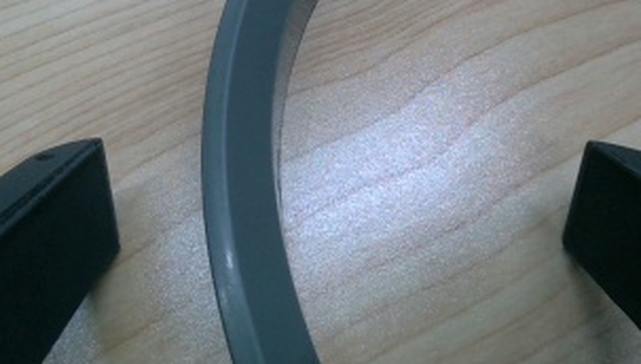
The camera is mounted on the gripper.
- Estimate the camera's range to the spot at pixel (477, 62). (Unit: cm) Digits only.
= 11.4
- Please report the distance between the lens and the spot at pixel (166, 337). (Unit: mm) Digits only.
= 89
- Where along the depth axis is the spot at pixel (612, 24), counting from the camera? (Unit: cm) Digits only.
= 12.0
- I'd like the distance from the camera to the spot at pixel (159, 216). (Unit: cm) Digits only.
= 9.7
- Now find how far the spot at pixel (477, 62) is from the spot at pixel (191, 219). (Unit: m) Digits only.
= 0.078
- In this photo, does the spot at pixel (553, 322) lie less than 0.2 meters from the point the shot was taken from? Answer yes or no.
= Yes.
